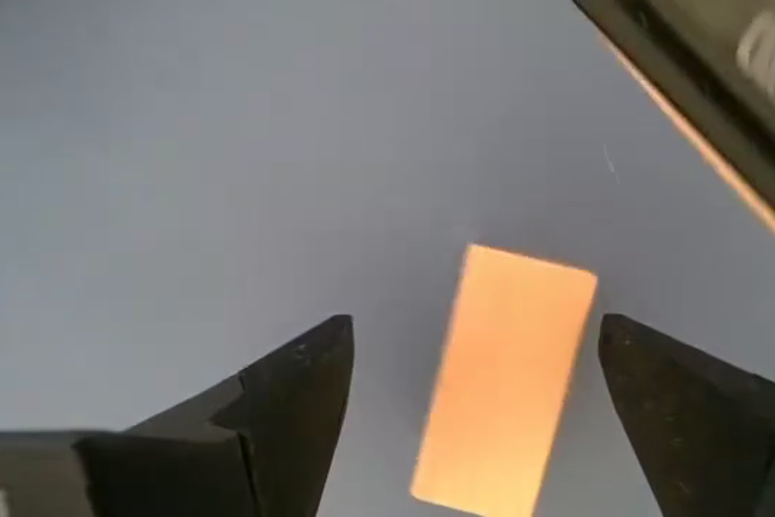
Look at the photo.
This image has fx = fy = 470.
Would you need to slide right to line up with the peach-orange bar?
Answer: yes
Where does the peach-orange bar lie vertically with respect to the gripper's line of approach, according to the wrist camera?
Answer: 0.8 centimeters up
